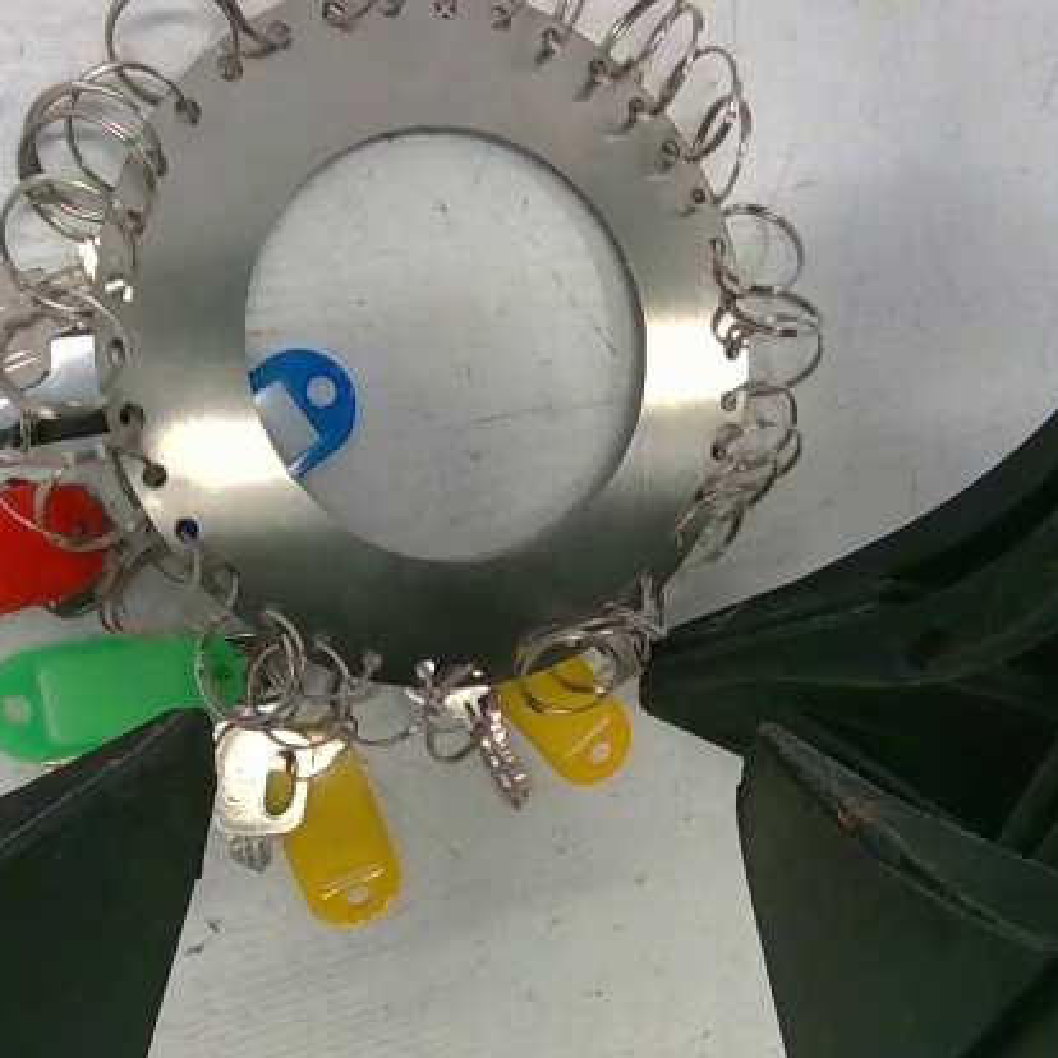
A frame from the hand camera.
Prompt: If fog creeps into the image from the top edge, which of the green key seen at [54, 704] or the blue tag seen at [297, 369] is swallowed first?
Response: the blue tag

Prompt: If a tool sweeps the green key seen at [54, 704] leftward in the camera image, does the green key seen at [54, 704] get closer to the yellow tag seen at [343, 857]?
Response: no

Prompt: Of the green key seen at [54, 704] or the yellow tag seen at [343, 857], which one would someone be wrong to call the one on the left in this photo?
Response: the yellow tag

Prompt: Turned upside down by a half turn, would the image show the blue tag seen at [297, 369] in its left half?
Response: no

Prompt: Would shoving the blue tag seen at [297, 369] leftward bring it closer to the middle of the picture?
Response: no

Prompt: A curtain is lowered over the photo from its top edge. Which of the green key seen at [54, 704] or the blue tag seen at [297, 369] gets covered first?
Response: the blue tag

